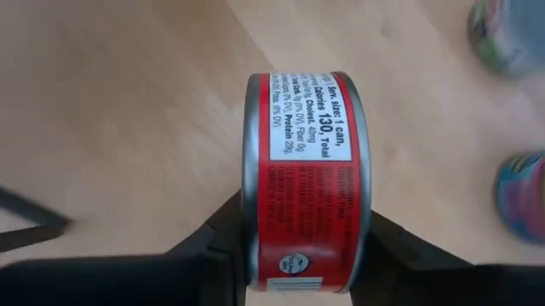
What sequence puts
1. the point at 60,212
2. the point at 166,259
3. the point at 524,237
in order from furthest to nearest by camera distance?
the point at 524,237 → the point at 60,212 → the point at 166,259

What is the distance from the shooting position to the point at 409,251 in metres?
0.063

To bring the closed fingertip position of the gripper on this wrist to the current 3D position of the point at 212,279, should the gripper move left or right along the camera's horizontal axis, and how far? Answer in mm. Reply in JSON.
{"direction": "left", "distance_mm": 21}

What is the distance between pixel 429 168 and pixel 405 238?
0.177 metres

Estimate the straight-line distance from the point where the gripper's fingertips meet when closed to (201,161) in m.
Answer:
0.106

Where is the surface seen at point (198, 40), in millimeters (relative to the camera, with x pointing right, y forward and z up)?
(-56, 204, 85)

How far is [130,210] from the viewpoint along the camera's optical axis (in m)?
0.184

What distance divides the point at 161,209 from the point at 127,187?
2.7 centimetres

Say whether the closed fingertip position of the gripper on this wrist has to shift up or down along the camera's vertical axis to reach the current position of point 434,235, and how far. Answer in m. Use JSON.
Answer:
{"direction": "down", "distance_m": 0.045}

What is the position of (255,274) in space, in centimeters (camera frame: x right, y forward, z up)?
(-0.5, 7.4, -3.2)

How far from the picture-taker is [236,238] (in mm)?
67

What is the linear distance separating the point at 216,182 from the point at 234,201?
0.350 feet

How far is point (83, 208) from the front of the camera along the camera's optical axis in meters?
0.179

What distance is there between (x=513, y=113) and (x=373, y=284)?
0.256 meters

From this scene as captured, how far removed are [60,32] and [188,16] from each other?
0.088m

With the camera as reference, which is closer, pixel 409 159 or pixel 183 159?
pixel 183 159

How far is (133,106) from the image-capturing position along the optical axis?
19.2 cm

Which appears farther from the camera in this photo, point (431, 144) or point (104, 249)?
point (431, 144)

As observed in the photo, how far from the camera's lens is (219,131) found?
0.651ft

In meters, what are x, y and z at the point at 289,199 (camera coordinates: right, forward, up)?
(0.004, 0.068, -0.011)

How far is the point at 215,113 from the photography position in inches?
7.86

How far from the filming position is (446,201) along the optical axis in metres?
0.219

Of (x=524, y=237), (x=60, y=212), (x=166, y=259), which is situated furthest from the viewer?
(x=524, y=237)

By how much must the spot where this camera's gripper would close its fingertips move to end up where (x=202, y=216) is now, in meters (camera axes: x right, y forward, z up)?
(-0.060, 0.081, -0.024)

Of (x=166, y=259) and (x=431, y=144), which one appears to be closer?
(x=166, y=259)

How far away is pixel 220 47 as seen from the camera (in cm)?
20.6

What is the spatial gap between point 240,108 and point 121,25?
0.342ft
